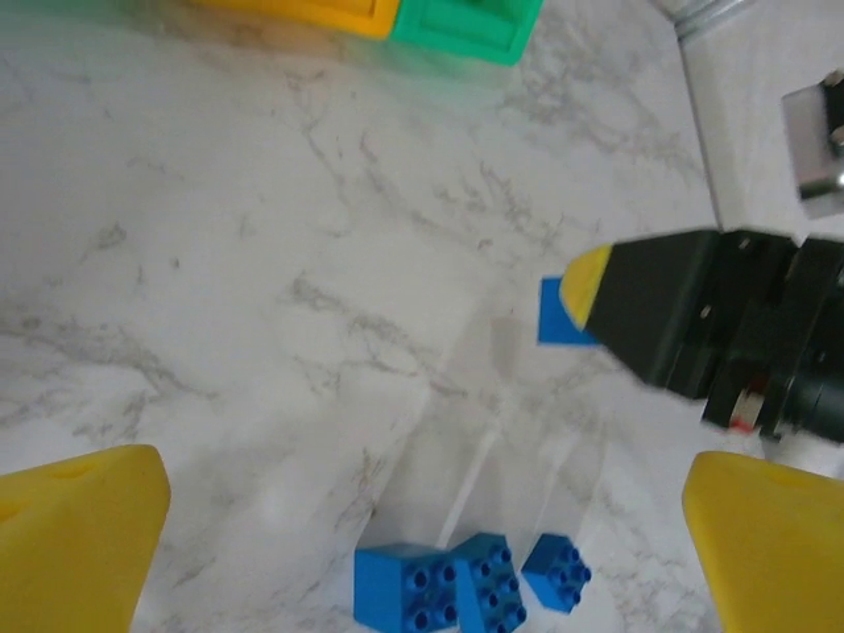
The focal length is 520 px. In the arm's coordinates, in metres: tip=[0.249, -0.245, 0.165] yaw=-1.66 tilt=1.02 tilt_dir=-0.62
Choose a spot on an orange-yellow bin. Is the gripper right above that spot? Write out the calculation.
Orange-yellow bin: pixel (371, 19)
Spot straight below the gripper: (184, 472)
Error right in the picture ≈ 0.053 m
Error up in the picture ≈ 0.243 m
Picture right, in the arm's axes = (cos(yaw), sin(yaw)) = (cos(-1.66), sin(-1.66)) = (-0.089, -0.996)
Picture up, in the arm's axes = (-sin(yaw), cos(yaw)) = (0.996, -0.089)
Move = error right * picture right + error up * picture up = 0.053 * (-0.089, -0.996) + 0.243 * (0.996, -0.089) = (0.237, -0.074) m
Target = tip + move = (0.249, -0.245) + (0.237, -0.074) = (0.486, -0.319) m
Distance to move = sqrt(0.237^2 + (-0.074)^2) = 0.248 m
Lined up (within 0.02 m)? 0.248 >= 0.02, so no
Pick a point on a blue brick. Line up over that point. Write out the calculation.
Blue brick: pixel (491, 607)
Spot straight below the gripper: (184, 472)
Error right in the picture ≈ 0.151 m
Error up in the picture ≈ -0.063 m
Picture right, in the arm's axes = (cos(yaw), sin(yaw)) = (cos(-1.66), sin(-1.66)) = (-0.089, -0.996)
Picture up, in the arm's axes = (-sin(yaw), cos(yaw)) = (0.996, -0.089)
Move = error right * picture right + error up * picture up = 0.151 * (-0.089, -0.996) + (-0.063) * (0.996, -0.089) = (-0.076, -0.145) m
Target = tip + move = (0.249, -0.245) + (-0.076, -0.145) = (0.173, -0.390) m
Distance to move = sqrt((-0.076)^2 + (-0.145)^2) = 0.164 m
Already lined up (within 0.02 m)? 0.164 >= 0.02, so no
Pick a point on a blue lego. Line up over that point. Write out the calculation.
Blue lego: pixel (555, 572)
Spot straight below the gripper: (184, 472)
Error right in the picture ≈ 0.205 m
Error up in the picture ≈ -0.052 m
Picture right, in the arm's axes = (cos(yaw), sin(yaw)) = (cos(-1.66), sin(-1.66)) = (-0.089, -0.996)
Picture up, in the arm's axes = (-sin(yaw), cos(yaw)) = (0.996, -0.089)
Move = error right * picture right + error up * picture up = 0.205 * (-0.089, -0.996) + (-0.052) * (0.996, -0.089) = (-0.070, -0.200) m
Target = tip + move = (0.249, -0.245) + (-0.070, -0.200) = (0.179, -0.445) m
Distance to move = sqrt((-0.070)^2 + (-0.200)^2) = 0.212 m
Already lined up (within 0.02 m)? 0.212 >= 0.02, so no
